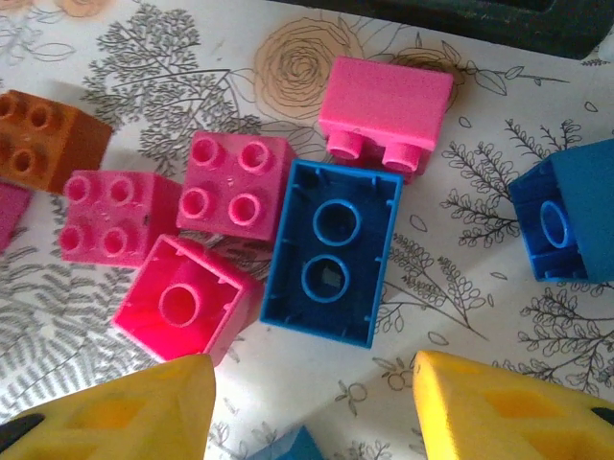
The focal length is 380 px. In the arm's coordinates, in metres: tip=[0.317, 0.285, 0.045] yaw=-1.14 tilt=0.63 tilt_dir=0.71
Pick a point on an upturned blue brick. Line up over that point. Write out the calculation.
Upturned blue brick: pixel (331, 254)
Spot straight below the gripper: (331, 353)
Error right in the image ~ 0.003 m
Error up in the image ~ 0.031 m
Image right, in the arm's axes = (cos(yaw), sin(yaw)) = (cos(-1.14), sin(-1.14)) = (0.418, -0.909)
Image up, in the arm's axes = (-sin(yaw), cos(yaw)) = (0.909, 0.418)
Move = error right * image right + error up * image up = 0.003 * (0.418, -0.909) + 0.031 * (0.909, 0.418) = (0.029, 0.010) m
New position = tip + move = (0.317, 0.285) + (0.029, 0.010) = (0.346, 0.295) m
Length of the move = sqrt(0.029**2 + 0.010**2) = 0.031 m
Lined up before the move (within 0.02 m)? 0.031 >= 0.02, so no
